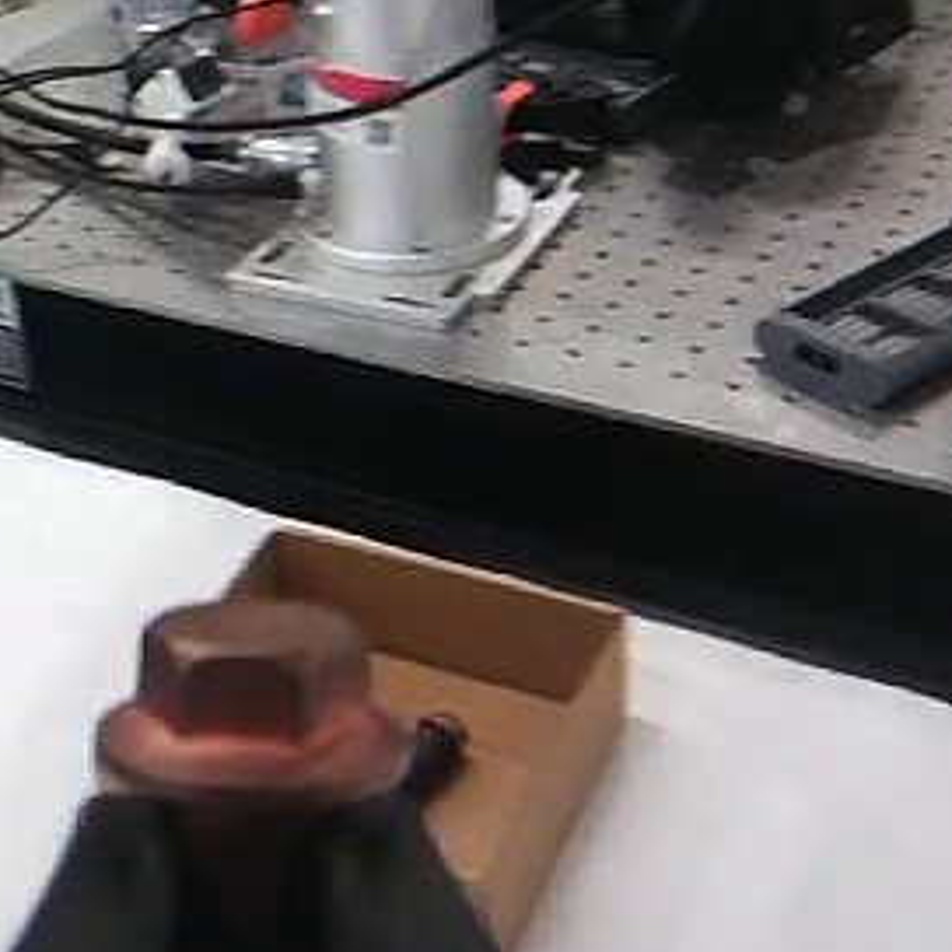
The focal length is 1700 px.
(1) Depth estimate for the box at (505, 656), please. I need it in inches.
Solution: 26.1 inches.
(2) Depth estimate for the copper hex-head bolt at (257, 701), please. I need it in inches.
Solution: 4.1 inches.
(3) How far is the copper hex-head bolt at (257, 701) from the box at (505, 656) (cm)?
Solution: 57.6 centimetres.
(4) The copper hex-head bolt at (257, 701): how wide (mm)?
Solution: 15 millimetres.
